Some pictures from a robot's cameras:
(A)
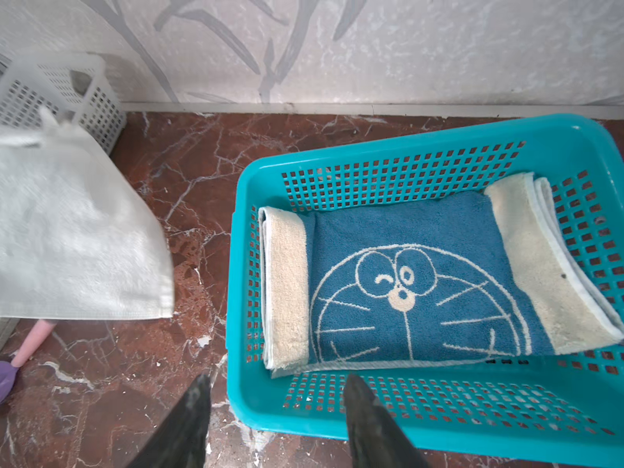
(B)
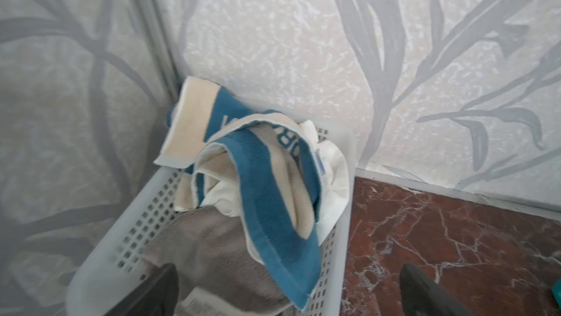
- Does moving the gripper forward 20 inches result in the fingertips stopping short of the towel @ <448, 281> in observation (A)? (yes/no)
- no
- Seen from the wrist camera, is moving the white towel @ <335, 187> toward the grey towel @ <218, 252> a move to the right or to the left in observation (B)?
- left
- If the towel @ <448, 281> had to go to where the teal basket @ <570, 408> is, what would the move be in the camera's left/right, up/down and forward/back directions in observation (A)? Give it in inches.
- right by 2.0 inches, down by 3.5 inches and back by 3.2 inches
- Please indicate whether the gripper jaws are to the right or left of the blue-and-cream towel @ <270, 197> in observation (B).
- right
